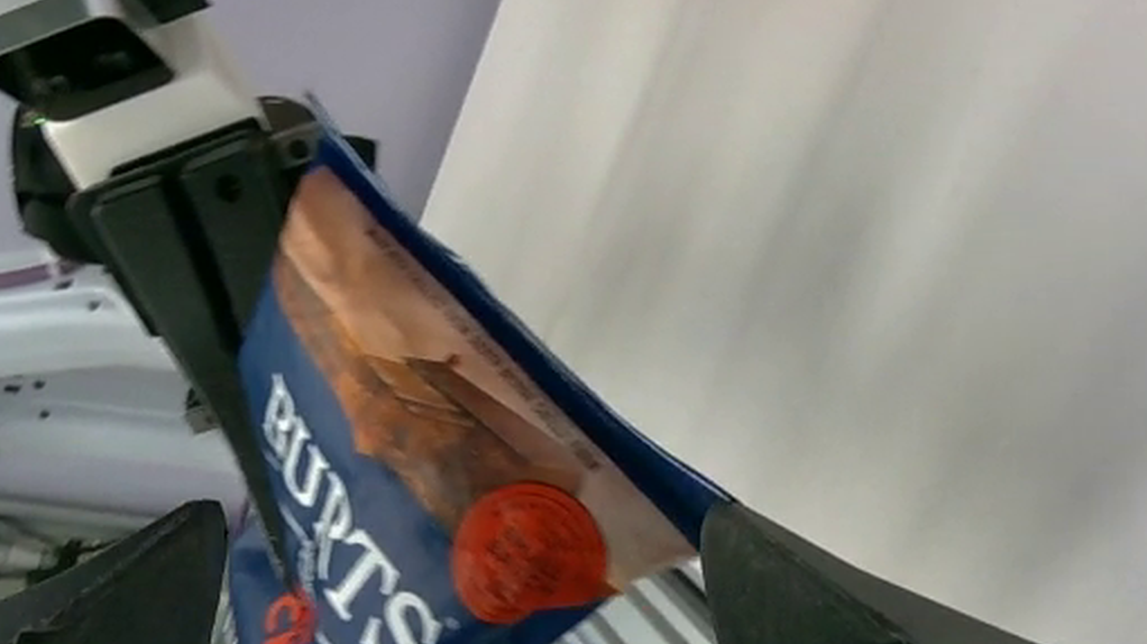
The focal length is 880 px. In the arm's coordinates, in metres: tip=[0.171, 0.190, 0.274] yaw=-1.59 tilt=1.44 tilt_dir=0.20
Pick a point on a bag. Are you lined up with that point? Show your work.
Bag: at (470, 501)
Spot straight below the gripper: (582, 537)
Error right in the image ≈ -0.016 m
Error up in the image ≈ 0.009 m
Image right, in the arm's axes = (cos(yaw), sin(yaw)) = (cos(-1.59), sin(-1.59)) = (-0.019, -1.000)
Image up, in the arm's axes = (-sin(yaw), cos(yaw)) = (1.000, -0.019)
Move = error right * image right + error up * image up = -0.016 * (-0.019, -1.000) + 0.009 * (1.000, -0.019) = (0.009, 0.016) m
Goal = tip + move = (0.171, 0.190) + (0.009, 0.016) = (0.180, 0.206) m
Length of the move = sqrt(0.009^2 + 0.016^2) = 0.018 m
Lined up (within 0.02 m)? 0.018 < 0.02, so yes
